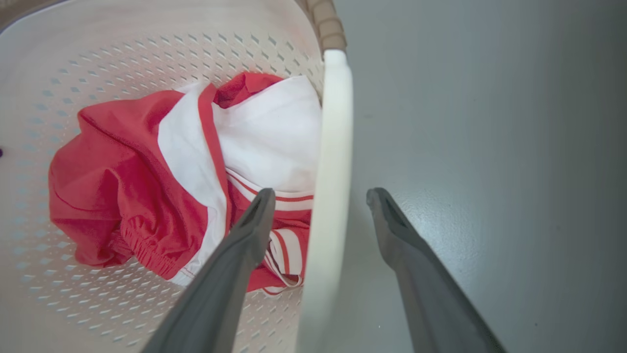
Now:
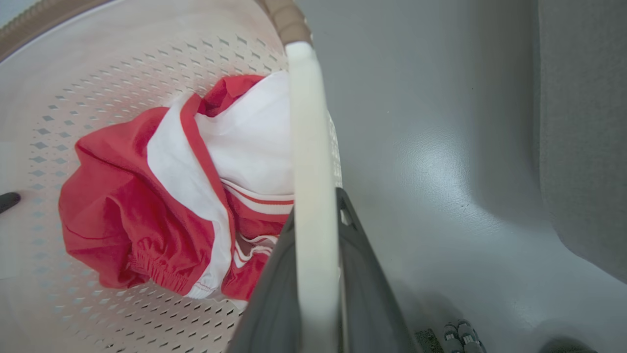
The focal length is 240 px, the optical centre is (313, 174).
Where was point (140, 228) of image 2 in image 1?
moved
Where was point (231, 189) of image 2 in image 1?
moved
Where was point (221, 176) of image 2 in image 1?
moved
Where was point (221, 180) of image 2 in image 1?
moved
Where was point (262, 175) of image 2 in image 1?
moved
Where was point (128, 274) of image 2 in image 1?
moved
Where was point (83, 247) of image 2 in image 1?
moved
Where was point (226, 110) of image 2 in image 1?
moved
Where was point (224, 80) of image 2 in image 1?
moved
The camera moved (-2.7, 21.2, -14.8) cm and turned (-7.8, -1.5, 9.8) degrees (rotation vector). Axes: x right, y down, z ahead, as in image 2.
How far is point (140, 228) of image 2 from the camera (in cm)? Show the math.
Match in image 1: it moved, so can't triangulate
Estimated depth: about 16.6 cm
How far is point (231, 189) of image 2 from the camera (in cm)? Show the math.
Match in image 1: it moved, so can't triangulate
Estimated depth: about 16.6 cm
